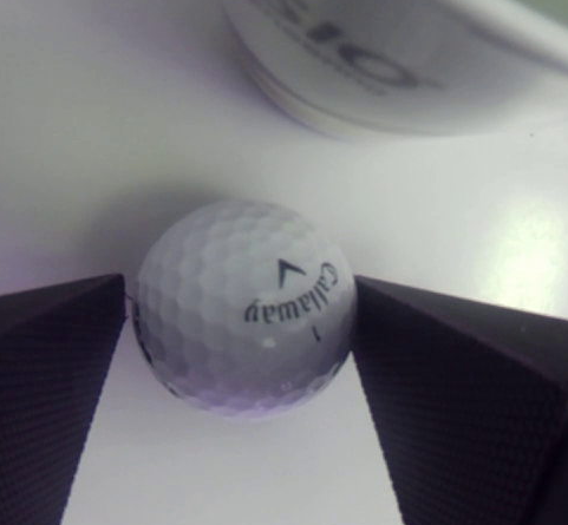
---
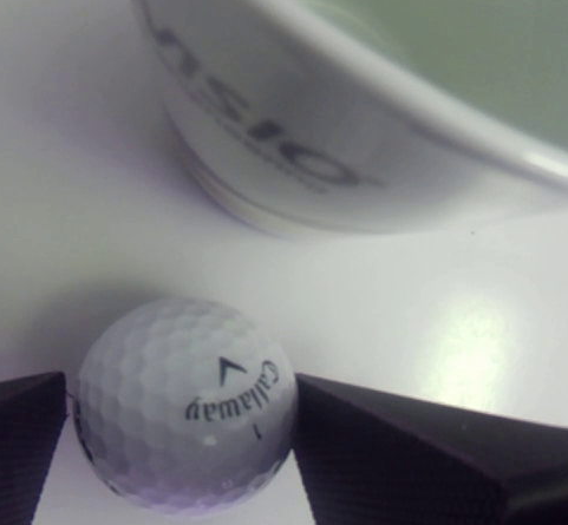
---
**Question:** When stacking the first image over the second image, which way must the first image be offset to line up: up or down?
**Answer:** Down

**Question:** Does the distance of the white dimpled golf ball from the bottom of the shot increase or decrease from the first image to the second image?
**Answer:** Decrease

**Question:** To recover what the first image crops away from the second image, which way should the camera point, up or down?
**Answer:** Up

